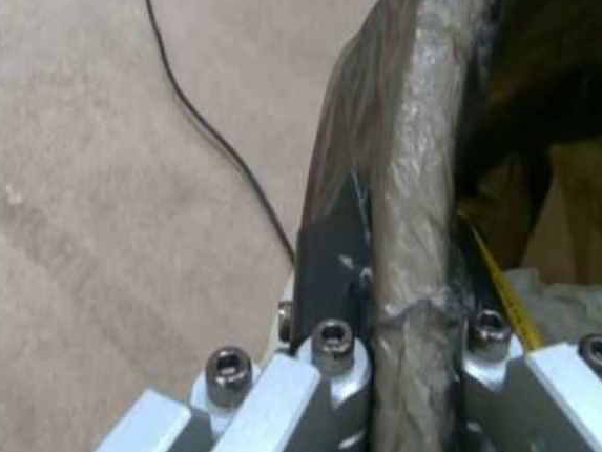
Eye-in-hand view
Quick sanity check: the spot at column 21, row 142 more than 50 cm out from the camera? Yep
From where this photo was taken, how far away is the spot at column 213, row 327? Around 52 cm
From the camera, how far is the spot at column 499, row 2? Around 12 cm
